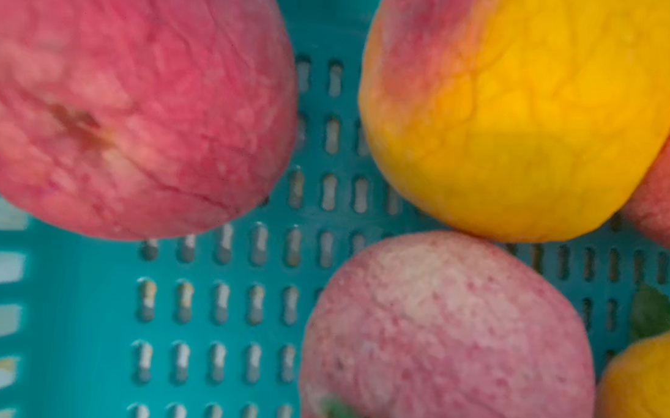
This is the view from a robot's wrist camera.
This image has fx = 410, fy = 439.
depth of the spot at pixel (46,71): 7.3 cm
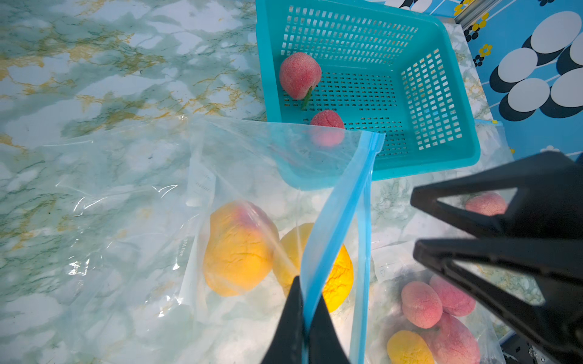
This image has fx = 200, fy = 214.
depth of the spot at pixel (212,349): 26.6 cm
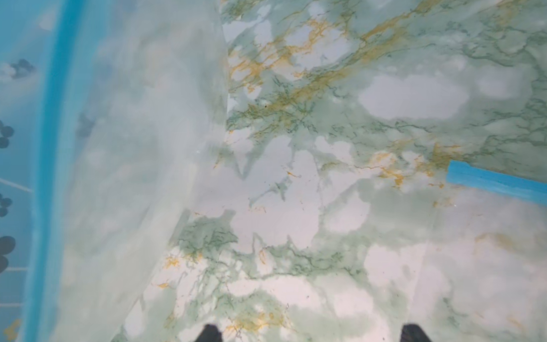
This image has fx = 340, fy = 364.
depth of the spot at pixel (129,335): 37.4 cm
